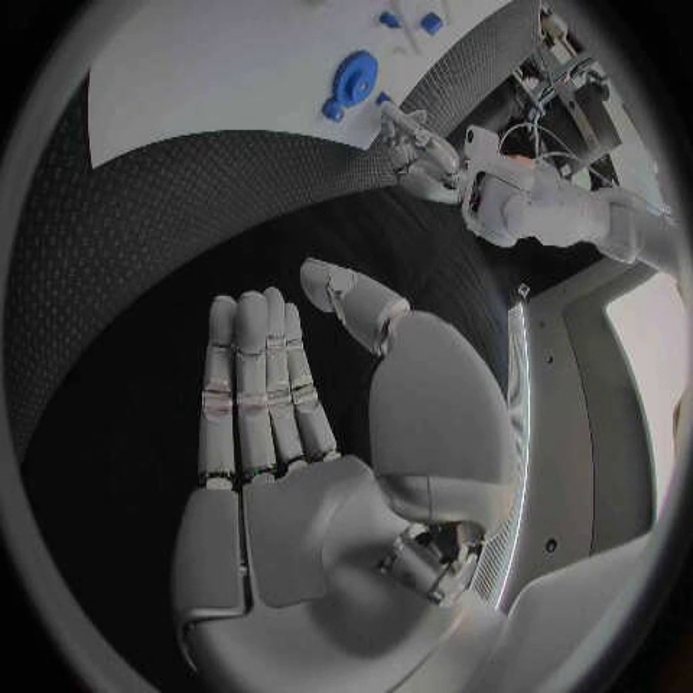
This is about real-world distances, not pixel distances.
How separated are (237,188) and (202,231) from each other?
60 millimetres

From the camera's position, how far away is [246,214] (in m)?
0.23

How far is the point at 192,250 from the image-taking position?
0.19m

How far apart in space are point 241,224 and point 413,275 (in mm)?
1128

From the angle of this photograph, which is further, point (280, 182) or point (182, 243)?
point (280, 182)

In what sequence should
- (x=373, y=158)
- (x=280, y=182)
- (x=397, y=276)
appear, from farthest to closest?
(x=397, y=276)
(x=373, y=158)
(x=280, y=182)

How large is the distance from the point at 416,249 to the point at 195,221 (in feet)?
4.43

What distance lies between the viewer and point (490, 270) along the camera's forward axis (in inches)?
84.24

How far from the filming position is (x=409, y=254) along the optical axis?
1.18 metres

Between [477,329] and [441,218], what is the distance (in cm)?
91.3

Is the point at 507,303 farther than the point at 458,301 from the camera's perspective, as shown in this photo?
Yes

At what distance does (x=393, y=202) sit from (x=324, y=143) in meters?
1.23

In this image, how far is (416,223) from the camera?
131.9 centimetres

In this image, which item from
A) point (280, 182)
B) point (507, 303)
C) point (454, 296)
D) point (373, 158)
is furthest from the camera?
point (507, 303)

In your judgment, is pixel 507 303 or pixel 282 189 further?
pixel 507 303

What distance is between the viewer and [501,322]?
207.4 cm

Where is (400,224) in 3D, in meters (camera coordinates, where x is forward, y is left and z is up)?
(1.207, -0.408, 0.666)

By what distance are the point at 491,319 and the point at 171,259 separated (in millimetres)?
2571

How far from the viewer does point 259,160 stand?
0.17m

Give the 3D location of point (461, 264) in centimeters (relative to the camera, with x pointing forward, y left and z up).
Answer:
(160.7, -115.2, 62.1)

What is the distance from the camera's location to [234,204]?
19.7 cm

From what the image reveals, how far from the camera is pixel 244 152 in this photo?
0.15 m

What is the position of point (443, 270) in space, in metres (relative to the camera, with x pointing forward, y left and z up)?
(1.397, -0.824, 0.482)
